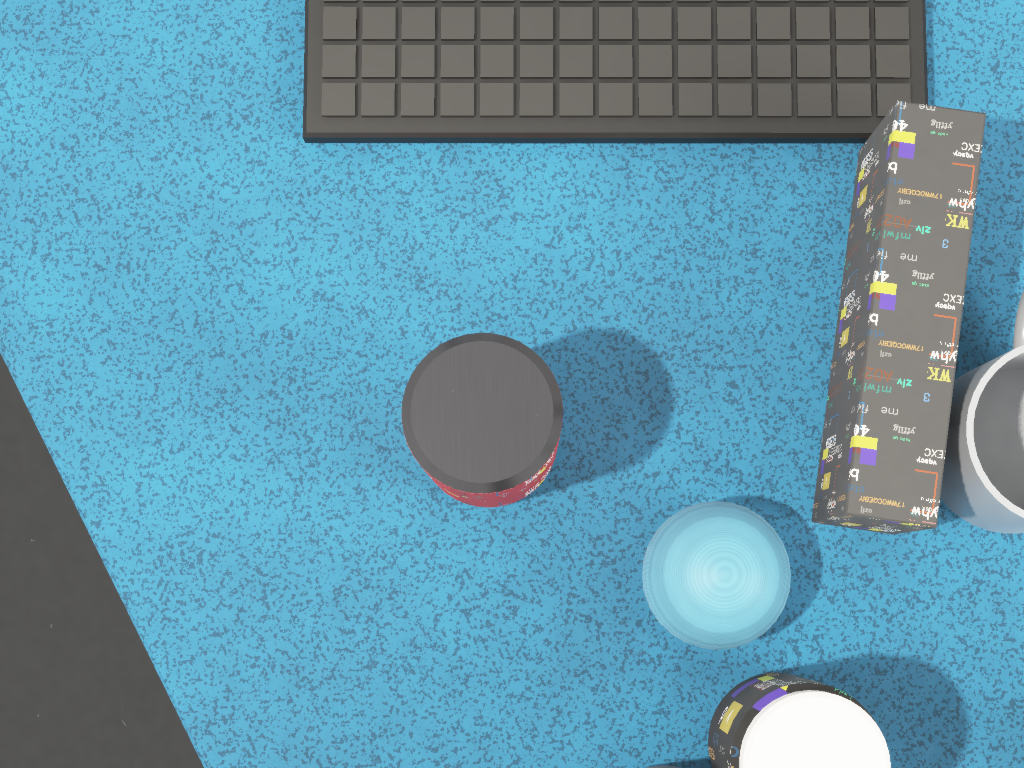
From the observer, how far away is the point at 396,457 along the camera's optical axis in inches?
31.38

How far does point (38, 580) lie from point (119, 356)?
0.95 metres

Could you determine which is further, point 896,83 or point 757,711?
point 896,83

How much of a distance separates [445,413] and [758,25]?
267mm

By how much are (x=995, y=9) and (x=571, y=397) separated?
28.4cm

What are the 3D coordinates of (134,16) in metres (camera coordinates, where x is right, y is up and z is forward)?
(-0.186, 0.181, 0.825)

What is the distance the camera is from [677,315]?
2.639ft

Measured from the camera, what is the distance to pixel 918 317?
716mm

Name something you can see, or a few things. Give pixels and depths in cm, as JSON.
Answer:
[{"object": "can", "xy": [483, 418], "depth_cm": 67.6}]

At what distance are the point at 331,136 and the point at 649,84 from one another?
0.508 ft

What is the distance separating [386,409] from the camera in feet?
2.62

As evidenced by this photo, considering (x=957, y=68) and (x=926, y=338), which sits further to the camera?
(x=957, y=68)

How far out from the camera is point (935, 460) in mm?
709

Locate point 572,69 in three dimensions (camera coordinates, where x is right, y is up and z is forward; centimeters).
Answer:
(2.9, 15.1, 80.2)

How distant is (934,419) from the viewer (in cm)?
71.1

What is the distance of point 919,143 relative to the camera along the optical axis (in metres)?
0.72

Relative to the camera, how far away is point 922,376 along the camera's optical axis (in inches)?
28.07

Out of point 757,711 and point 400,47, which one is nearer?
point 757,711
